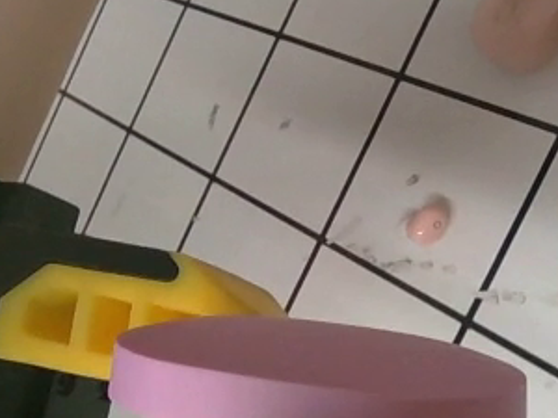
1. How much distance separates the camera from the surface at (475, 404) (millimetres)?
approximately 86 millimetres
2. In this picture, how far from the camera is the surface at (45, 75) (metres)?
approximately 0.631 metres
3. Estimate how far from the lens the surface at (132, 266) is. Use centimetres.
approximately 13.7 centimetres
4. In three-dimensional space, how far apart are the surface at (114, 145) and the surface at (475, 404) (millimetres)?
approximately 490 millimetres
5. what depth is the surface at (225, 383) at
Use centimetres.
approximately 8.7 centimetres
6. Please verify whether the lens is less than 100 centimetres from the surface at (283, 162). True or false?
true
